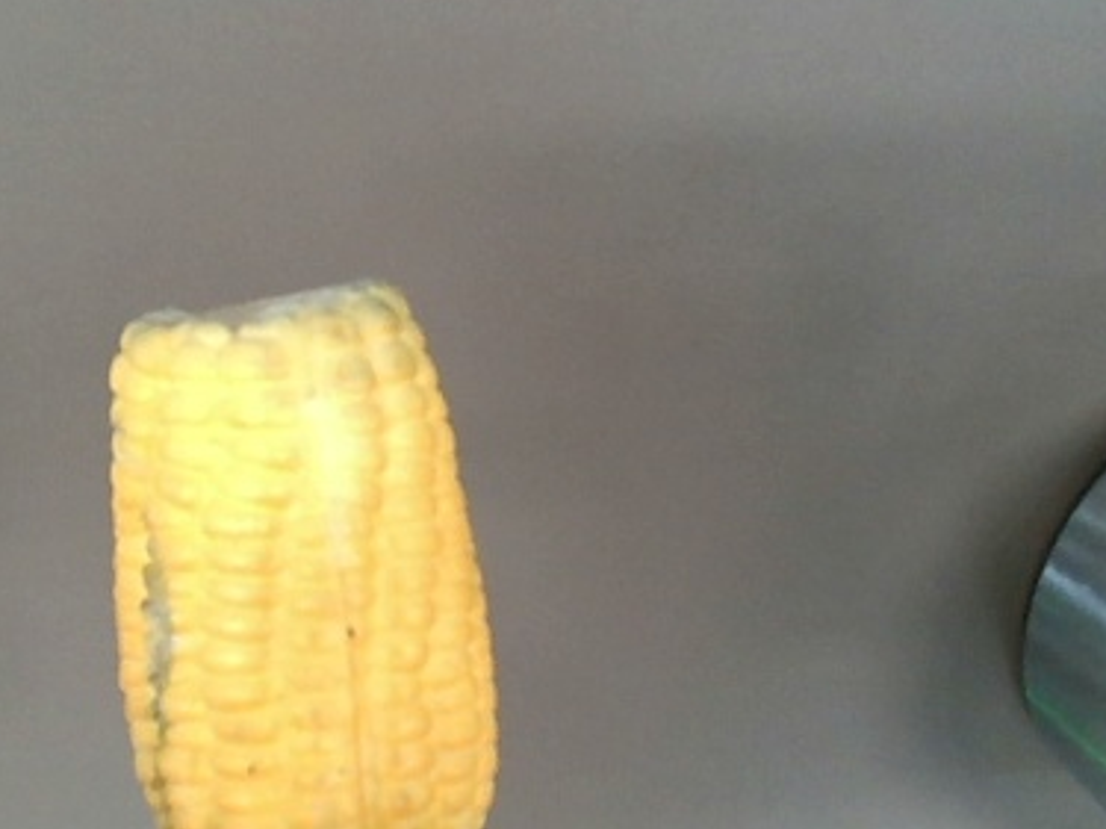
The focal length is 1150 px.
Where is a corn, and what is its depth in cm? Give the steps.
Position in the image: (305, 650)
Edge pixels: (135, 758), (493, 718)
Span in pixels = √((493 − 135)² + (758 − 718)²) = 360 px
True span ≈ 4.1 cm
Depth = focal length × true span / span in pixels = 1150 × 4.1 / 360 = 13.1 cm
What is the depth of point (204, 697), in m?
0.124
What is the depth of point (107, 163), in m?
0.371
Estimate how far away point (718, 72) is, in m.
0.378
